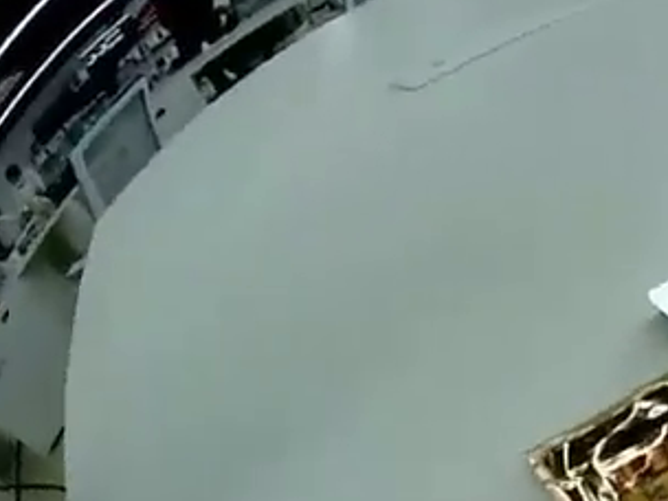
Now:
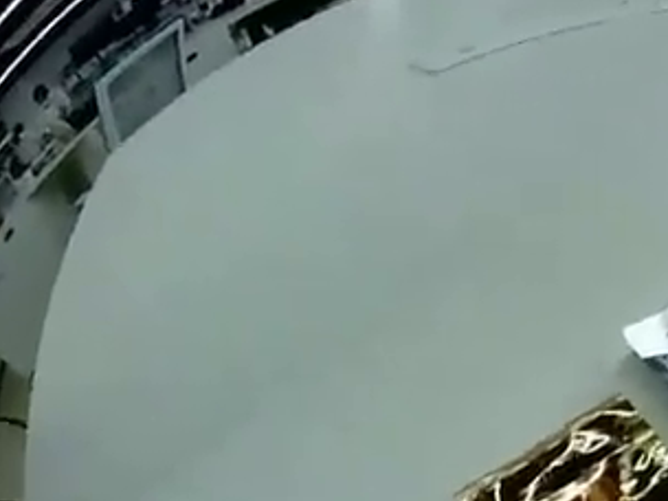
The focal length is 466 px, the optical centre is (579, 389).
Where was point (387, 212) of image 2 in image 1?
[402, 223]
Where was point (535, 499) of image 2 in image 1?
[600, 459]
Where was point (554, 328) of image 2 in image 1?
[584, 303]
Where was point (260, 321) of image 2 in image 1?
[296, 343]
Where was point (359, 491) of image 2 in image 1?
[427, 478]
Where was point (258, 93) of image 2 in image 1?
[239, 135]
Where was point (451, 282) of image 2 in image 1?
[479, 277]
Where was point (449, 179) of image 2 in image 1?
[455, 185]
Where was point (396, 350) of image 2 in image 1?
[439, 346]
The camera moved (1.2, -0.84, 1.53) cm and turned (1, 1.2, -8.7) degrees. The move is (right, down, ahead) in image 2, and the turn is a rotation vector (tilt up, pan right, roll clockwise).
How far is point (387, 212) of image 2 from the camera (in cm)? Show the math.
Match in image 1: (402, 223)
Lens distortion: too large to triangulate
Depth by eye: about 20.7 cm
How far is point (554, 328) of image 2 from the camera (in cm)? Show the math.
Match in image 1: (584, 303)
Lens distortion: small
With the camera's turn undone = (584, 303) rotated by (-1, -1.2, 8.7) degrees = (587, 312)
Disparity in x = 587 - 554 = 33 px
Pixels from centre = 587 - 579 = 8 px
Depth = (focal length * move right - pixels from centre * move ahead) / disparity = (466 * 1.2 - 8 * 1.53) / 33 = (559.2 - 12.24) / 33 = 546.96 / 33 = 16.6 cm
